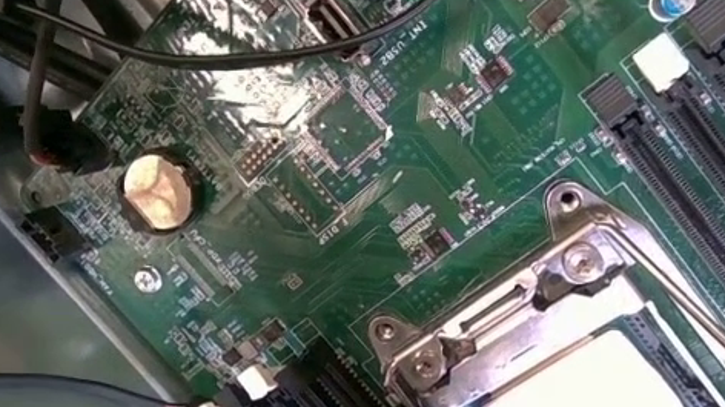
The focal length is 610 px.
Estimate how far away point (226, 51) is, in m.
0.147
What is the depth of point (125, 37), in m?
0.170
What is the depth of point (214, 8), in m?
0.145
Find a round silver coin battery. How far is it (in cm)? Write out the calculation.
Location: (162, 192)
Endpoints: (138, 158), (183, 225)
Size in pixels = √((183 − 138)² + (225 − 158)²) = 81 px
Actual size ≈ 2.1 cm
Distance from the camera = focal length × actual size / size in pixels = 610 × 2.1 / 81 = 15.8 cm
